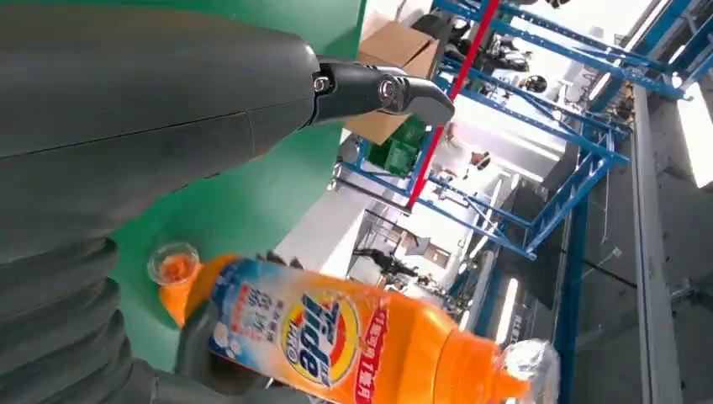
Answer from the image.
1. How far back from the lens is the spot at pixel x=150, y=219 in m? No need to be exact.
0.40
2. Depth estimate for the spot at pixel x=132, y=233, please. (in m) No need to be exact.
0.38
